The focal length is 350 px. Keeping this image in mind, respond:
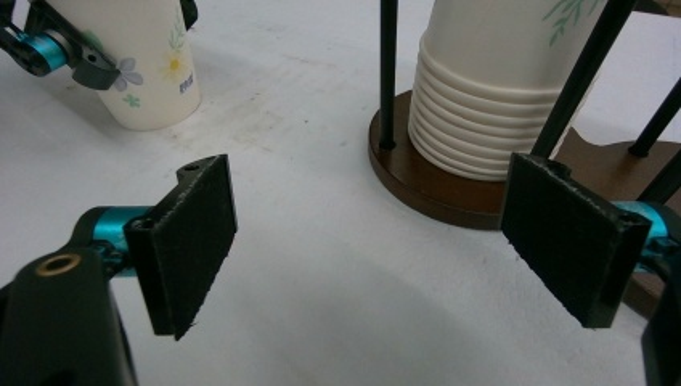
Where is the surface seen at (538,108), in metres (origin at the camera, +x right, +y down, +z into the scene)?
(0.074, -0.031, 0.130)

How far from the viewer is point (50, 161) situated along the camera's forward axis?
0.630ft

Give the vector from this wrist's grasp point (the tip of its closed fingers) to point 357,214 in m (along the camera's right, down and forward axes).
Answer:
(-0.001, 0.004, 0.047)

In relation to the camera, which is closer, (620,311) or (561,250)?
(561,250)

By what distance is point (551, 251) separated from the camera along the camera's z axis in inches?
3.12

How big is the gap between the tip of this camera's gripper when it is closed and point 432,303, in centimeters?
4.6

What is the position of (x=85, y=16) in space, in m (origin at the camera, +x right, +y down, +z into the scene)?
(-0.116, -0.080, 0.158)

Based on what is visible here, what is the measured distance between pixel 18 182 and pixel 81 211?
0.161ft

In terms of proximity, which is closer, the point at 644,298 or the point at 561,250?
the point at 561,250

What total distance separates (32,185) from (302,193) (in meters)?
0.141

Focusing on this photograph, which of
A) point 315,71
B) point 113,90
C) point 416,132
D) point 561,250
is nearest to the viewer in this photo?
point 561,250

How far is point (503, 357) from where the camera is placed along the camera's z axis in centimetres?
11.5

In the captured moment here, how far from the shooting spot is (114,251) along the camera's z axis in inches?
2.82

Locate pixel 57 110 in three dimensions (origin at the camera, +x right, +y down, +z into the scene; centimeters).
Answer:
(-18.7, -5.4, 22.9)

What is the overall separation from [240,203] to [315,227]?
4.0 centimetres

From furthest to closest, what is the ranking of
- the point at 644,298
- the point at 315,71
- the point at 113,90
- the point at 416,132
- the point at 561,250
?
the point at 315,71, the point at 113,90, the point at 416,132, the point at 644,298, the point at 561,250

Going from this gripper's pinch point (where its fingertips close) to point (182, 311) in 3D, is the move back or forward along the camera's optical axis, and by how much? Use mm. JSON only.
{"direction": "back", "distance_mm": 39}

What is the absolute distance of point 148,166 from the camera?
0.187 metres

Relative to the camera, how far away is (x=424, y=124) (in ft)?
0.513

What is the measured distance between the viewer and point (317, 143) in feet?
0.644

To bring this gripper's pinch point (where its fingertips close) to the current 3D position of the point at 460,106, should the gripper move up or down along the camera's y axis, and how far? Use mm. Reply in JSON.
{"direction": "up", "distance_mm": 40}

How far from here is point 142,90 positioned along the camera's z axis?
0.190 metres

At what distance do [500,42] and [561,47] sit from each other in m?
0.020

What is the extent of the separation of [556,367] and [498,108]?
0.091 meters

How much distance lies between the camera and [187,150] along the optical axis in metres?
0.196

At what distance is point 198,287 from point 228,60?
9.33 inches

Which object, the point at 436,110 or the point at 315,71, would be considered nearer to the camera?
the point at 436,110
